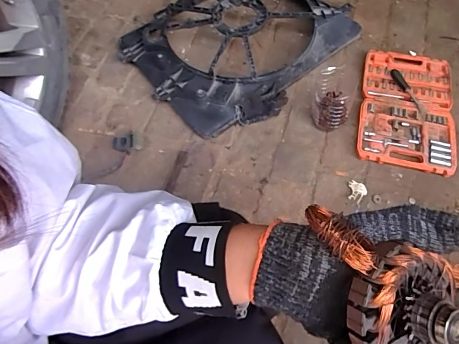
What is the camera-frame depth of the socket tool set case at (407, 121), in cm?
102.3
